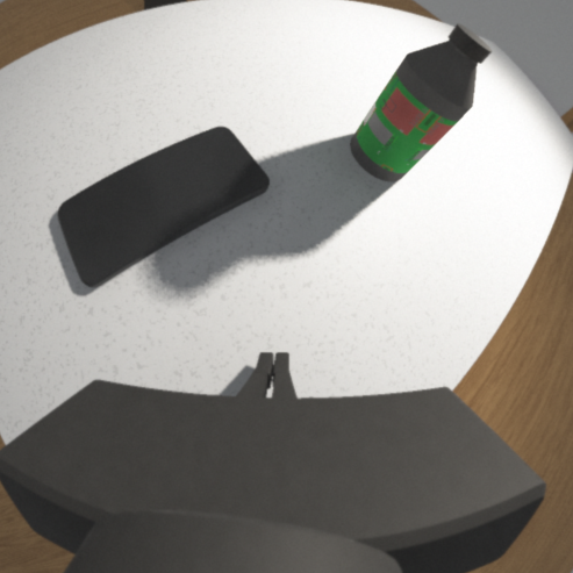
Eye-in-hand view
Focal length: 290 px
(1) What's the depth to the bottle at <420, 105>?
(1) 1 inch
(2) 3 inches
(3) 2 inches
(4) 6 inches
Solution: 4
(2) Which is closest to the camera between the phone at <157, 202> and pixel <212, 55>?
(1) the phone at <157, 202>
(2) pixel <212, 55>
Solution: 1
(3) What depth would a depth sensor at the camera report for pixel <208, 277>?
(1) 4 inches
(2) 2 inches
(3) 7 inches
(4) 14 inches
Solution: 3
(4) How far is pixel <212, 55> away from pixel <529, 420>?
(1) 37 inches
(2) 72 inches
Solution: 2
